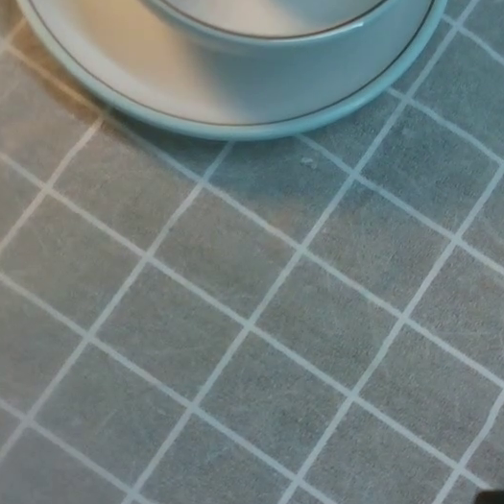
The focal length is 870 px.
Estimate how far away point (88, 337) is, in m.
0.333
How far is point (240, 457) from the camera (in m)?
0.328
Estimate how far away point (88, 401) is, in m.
0.328
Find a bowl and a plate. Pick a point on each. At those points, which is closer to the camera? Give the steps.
Bowl: at (250, 9), depth ≈ 30.8 cm
Plate: at (203, 90), depth ≈ 34.2 cm
Depths: 30.8 < 34.2
Closer to the camera: bowl
